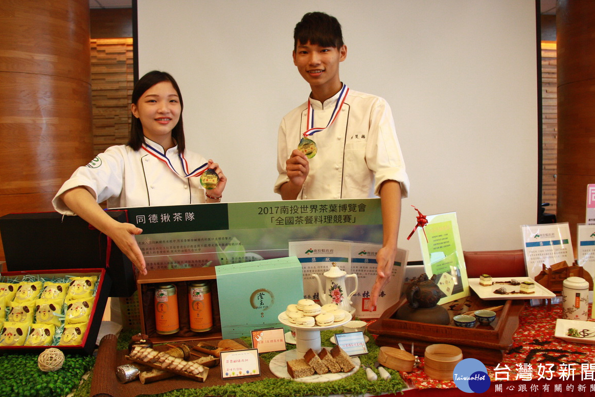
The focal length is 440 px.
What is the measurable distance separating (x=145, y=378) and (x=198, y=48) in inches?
112

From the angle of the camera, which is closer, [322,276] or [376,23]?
[322,276]

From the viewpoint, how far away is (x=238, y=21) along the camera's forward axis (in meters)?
3.44

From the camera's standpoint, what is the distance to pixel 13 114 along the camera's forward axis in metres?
3.43

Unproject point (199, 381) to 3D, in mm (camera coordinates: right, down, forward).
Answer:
(-246, 459, 1094)

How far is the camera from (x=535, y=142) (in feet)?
12.2

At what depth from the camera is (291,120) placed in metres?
2.00

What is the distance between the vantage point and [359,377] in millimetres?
1093

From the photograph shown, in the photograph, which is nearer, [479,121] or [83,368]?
[83,368]

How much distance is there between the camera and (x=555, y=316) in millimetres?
1467

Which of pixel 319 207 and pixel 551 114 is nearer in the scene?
pixel 319 207

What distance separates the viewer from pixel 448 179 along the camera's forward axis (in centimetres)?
372

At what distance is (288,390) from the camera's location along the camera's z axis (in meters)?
1.04

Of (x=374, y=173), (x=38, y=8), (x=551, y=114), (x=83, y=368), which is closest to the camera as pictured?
(x=83, y=368)

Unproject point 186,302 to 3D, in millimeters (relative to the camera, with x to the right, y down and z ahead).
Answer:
(-350, 326, 1380)

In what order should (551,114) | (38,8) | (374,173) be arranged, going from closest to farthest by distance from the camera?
(374,173), (38,8), (551,114)

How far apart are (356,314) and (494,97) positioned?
2.89 meters

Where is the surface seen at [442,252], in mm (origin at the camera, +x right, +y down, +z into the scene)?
(504, 189, 1512)

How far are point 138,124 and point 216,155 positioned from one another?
1684 mm

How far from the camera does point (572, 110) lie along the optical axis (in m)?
4.00

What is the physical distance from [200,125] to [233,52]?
632 millimetres

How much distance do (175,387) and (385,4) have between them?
3.34m

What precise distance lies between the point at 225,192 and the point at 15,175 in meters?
1.66
